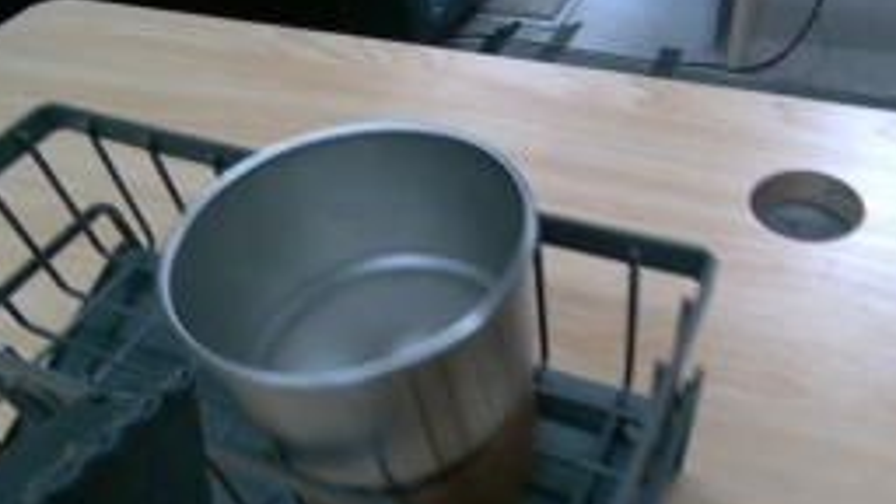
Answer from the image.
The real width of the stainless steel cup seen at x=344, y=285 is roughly 3 inches.
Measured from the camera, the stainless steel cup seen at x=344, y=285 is 8 inches away.
